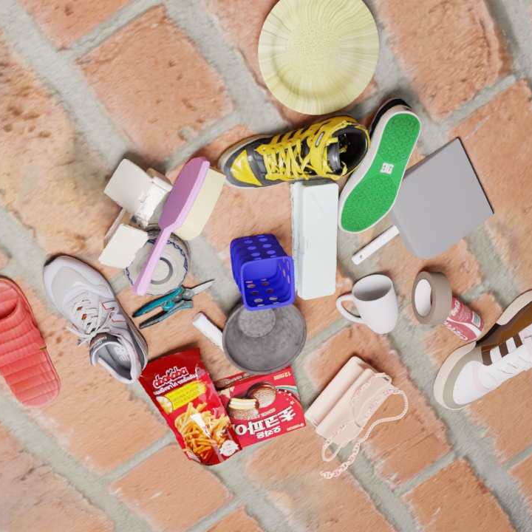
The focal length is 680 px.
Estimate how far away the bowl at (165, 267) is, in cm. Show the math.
Opposite edges: (177, 237), (145, 294)
Real size ~ 10.4 cm
Size in the image = sqrt((177 - 145)**2 + (294 - 237)**2) = 65 px
Depth = focal length * real size / size in the image = 680 * 10.4 / 65 = 108.8 cm
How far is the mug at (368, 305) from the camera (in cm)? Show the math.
Opposite edges: (335, 304), (398, 304)
Real size ~ 11.0 cm
Size in the image = 398 - 335 = 63 px
Depth = focal length * real size / size in the image = 680 * 11.0 / 63 = 118.7 cm
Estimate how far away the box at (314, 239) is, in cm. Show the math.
Opposite edges: (313, 180), (313, 299)
Real size ~ 19.7 cm
Size in the image = 299 - 180 = 119 px
Depth = focal length * real size / size in the image = 680 * 19.7 / 119 = 112.6 cm
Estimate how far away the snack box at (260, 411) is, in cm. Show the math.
Opposite edges: (227, 413), (298, 389)
Real size ~ 13.6 cm
Size in the image = sqrt((298 - 227)**2 + (413 - 389)**2) = 75 px
Depth = focal length * real size / size in the image = 680 * 13.6 / 75 = 123.3 cm
